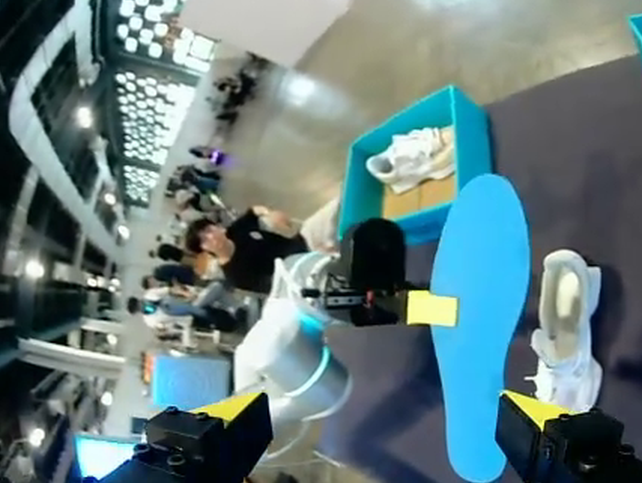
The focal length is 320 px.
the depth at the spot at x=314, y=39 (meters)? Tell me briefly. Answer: Depth: 5.18 m.
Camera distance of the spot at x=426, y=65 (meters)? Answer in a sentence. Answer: It's 2.21 m away.
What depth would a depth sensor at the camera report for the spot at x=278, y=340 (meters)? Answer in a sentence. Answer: The spot at x=278, y=340 sits about 0.41 m away.
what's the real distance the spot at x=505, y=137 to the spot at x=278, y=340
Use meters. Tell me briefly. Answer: Looks like 0.62 m.
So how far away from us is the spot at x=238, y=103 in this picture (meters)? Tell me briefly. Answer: Estimated at 7.07 m.
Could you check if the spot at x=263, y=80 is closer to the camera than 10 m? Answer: Yes
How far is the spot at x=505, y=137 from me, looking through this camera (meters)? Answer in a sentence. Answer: The depth is 0.59 m.
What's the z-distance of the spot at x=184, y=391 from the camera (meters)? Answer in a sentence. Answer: It's about 2.75 m away.
